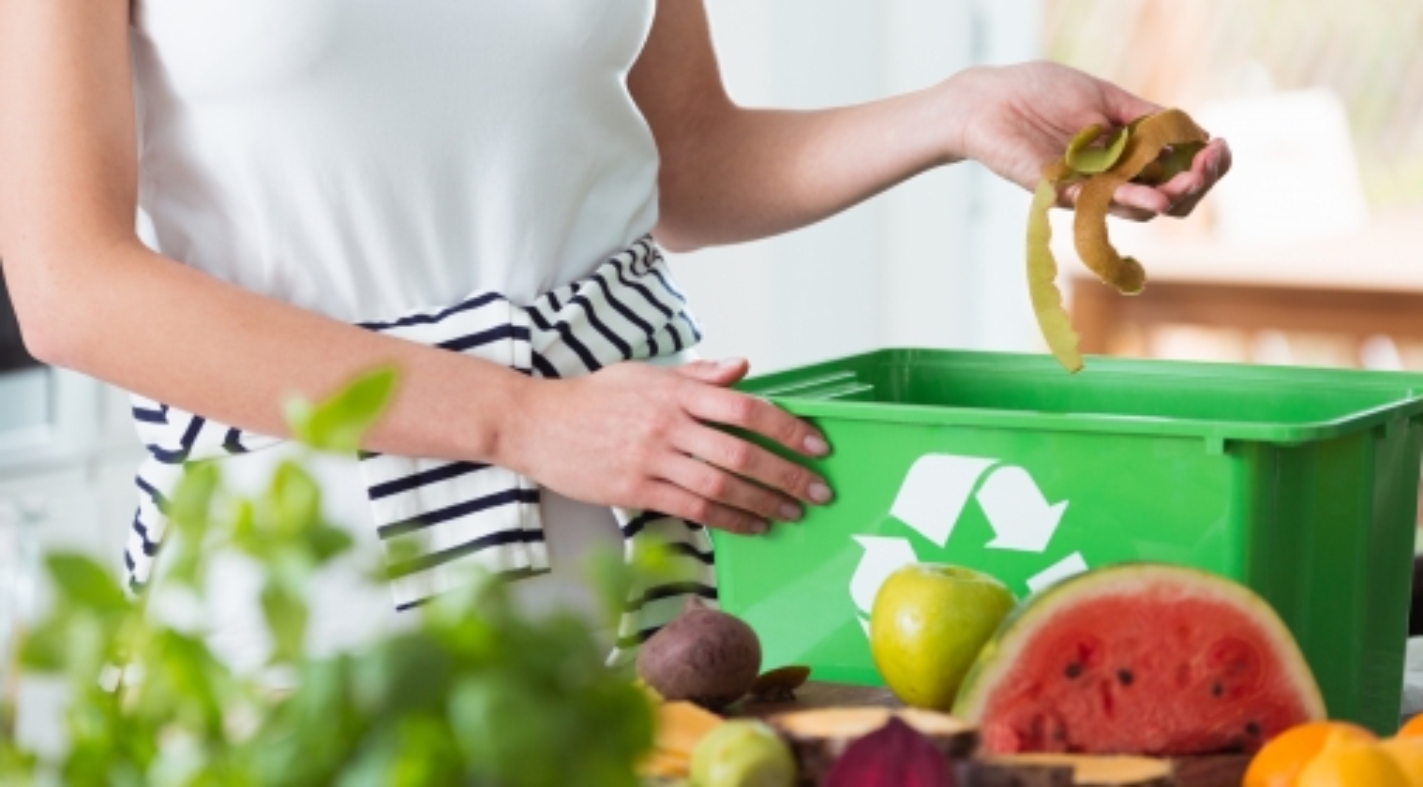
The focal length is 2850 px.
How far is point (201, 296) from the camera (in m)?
1.69
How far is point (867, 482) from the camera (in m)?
1.63
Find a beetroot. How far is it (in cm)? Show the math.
Pixel: (701, 659)
Edge pixels: (639, 661), (760, 653)
Apparent size = sqrt((760 - 639)^2 + (661 - 653)^2) = 121 px
True size ≈ 6.4 cm
Distance from the camera = focal length * true size / apparent size = 2850 * 6.4 / 121 = 150.7 cm
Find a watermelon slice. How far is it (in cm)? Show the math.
Pixel: (1140, 667)
Edge pixels: (966, 678), (1303, 661)
Apparent size = sqrt((1303 - 966)^2 + (678 - 661)^2) = 337 px
True size ≈ 16.9 cm
Distance from the camera = focal length * true size / apparent size = 2850 * 16.9 / 337 = 142.9 cm
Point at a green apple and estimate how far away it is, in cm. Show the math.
Pixel: (932, 628)
Edge pixels: (895, 695), (971, 569)
Apparent size = sqrt((971 - 895)^2 + (695 - 569)^2) = 147 px
True size ≈ 7.7 cm
Distance from the camera = focal length * true size / apparent size = 2850 * 7.7 / 147 = 149.3 cm
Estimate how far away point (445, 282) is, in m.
1.84
